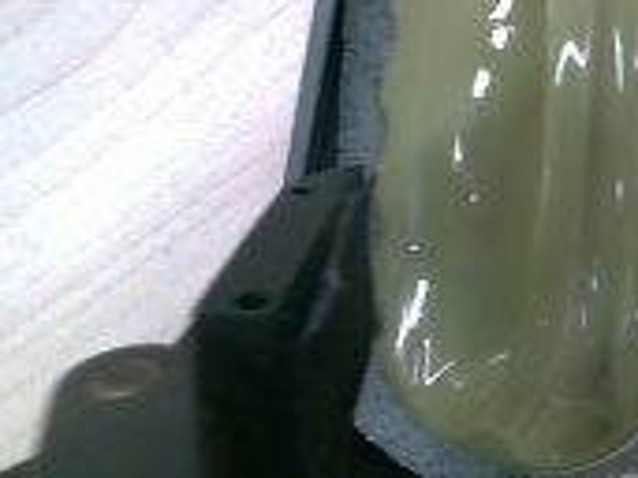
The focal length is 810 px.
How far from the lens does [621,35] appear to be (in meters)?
0.120

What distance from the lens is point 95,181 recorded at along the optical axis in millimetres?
176

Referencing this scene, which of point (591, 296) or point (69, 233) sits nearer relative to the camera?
point (591, 296)

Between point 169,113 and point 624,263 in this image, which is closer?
point 624,263

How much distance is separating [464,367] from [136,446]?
0.082 meters

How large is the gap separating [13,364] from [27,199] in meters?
0.034

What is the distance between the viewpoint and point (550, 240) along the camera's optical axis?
0.125 m

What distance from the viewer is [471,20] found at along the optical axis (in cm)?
12.9

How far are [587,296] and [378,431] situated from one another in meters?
0.048

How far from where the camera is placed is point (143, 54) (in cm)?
17.1

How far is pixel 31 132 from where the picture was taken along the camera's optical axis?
0.574ft

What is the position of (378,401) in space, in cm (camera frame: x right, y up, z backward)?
(1.1, -3.0, -15.2)

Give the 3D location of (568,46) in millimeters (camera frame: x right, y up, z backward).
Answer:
(39, 30, -120)

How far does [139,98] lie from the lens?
17.2cm

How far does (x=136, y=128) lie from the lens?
17.3 centimetres

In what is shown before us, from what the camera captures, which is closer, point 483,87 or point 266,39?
point 483,87

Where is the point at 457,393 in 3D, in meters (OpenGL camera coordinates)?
(0.024, -0.027, -0.140)

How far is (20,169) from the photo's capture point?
176mm

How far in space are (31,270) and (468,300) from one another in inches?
3.65

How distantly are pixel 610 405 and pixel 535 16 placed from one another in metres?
0.066

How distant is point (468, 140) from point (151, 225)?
0.074m
